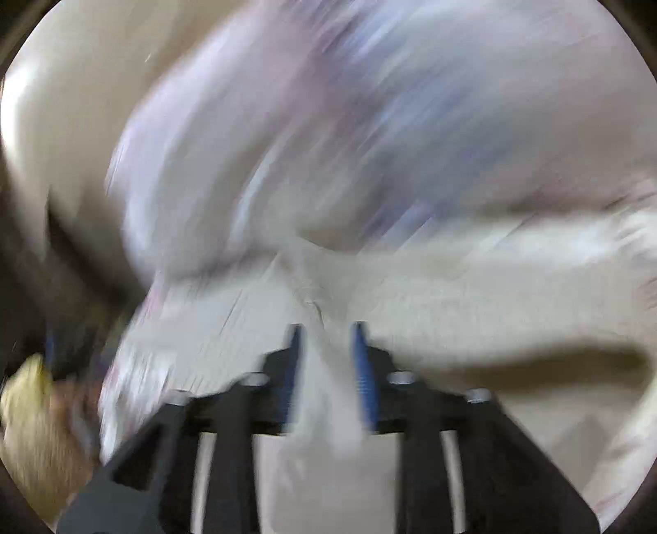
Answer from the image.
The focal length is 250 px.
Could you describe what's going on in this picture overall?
A black two-fingered gripper with blue on its inner tips is reaching toward a heap of pale, crumpled material that looks like fabric or sacking. A blurry whitish bundle with purple and blue tints lies across the top, and something shiny and beige curves behind it. A yellowish object sits at the lower left, and the whole view is blurred.
Looking at this photo, what's the depth of the surface at [469, 345]? A rough figure will do. Tell me briefly.
166 millimetres or so.
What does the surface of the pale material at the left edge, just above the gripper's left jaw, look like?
Frayed, with loose stringy threads.
Identify whichever of the surface at [150, 250] and the surface at [359, 167] lies farther from the camera. Answer in a sentence.
I'd go with the surface at [150, 250].
How far back from the lens is the spot at pixel [328, 402]? A rough figure will do. Tell me briefly.
About 190 millimetres from the camera.
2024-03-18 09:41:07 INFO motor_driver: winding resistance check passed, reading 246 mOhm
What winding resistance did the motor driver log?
The motor driver logged a winding resistance of 246 mOhm.
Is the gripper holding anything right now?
No, its jaws look open and empty.
